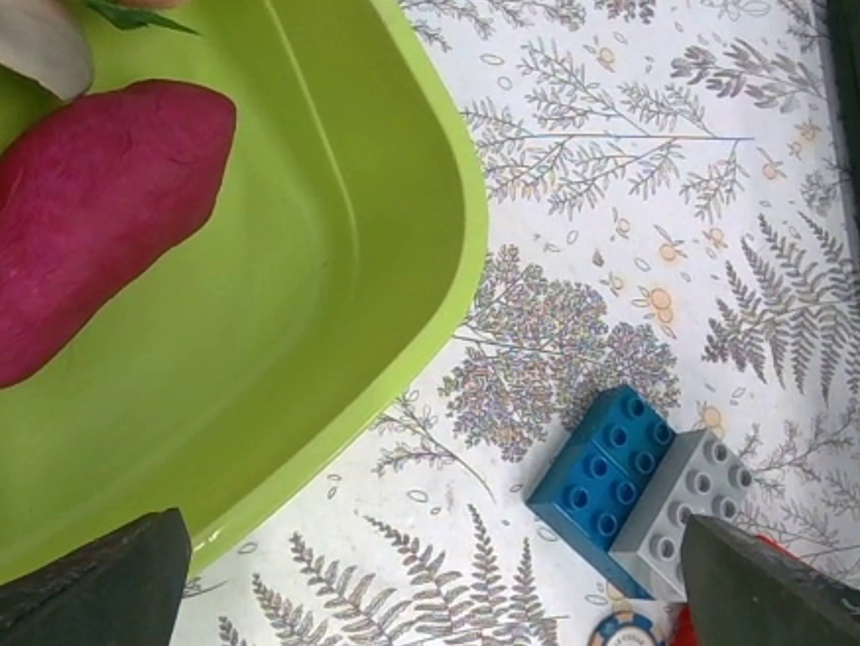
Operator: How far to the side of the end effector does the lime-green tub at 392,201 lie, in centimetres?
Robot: Left by 1.5 cm.
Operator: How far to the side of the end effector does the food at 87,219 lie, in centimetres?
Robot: Left by 9.9 cm.
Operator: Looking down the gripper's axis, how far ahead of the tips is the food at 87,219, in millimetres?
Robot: 117 mm.
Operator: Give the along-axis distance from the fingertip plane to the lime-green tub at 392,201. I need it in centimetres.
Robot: 15.9 cm.
